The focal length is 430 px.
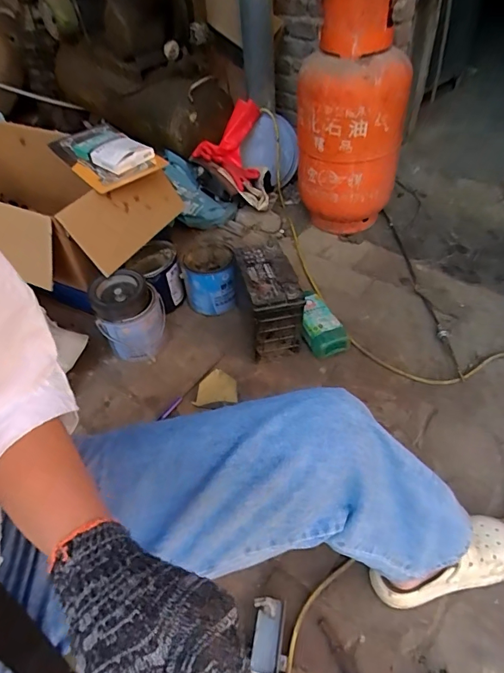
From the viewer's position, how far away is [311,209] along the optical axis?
1494 millimetres

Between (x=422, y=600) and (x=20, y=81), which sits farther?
(x=20, y=81)

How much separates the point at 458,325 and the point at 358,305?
0.906 ft

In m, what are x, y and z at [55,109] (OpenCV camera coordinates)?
(-0.960, -1.107, 2.061)

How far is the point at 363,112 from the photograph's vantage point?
114.8 centimetres

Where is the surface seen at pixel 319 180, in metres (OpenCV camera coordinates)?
(0.214, -0.494, 1.342)

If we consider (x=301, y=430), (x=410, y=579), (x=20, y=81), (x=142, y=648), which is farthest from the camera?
(x=20, y=81)

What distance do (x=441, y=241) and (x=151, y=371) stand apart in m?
1.005

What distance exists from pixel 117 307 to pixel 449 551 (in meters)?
0.843

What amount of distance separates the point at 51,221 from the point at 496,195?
1.389 metres

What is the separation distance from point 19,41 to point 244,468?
2.655m

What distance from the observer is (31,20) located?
79.03 inches

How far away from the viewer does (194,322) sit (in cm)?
122.8

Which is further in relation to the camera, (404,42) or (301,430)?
(404,42)

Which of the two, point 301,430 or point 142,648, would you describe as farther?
point 301,430

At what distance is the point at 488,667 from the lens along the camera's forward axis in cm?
66.9

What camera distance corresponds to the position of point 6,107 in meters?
2.083

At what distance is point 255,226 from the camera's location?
1.550 m

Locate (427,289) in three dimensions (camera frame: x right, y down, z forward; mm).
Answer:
(519, -139, 1257)

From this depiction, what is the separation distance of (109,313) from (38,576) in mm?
715

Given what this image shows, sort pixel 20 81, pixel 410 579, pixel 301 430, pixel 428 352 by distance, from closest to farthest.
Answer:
pixel 301 430 → pixel 410 579 → pixel 428 352 → pixel 20 81

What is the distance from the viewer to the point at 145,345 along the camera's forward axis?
3.580ft

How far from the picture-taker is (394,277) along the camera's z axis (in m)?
1.299
